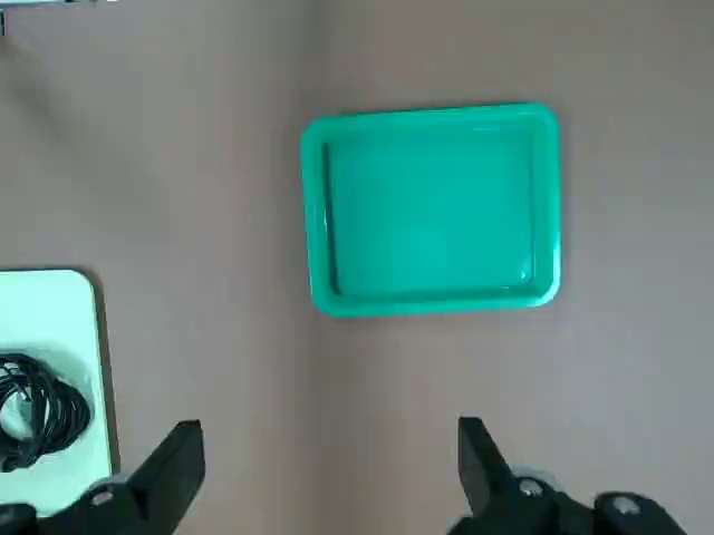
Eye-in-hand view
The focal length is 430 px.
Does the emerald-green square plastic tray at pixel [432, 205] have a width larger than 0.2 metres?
yes

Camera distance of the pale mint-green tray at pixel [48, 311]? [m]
about 0.630 metres

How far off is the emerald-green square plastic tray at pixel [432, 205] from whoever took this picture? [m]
about 0.594 metres

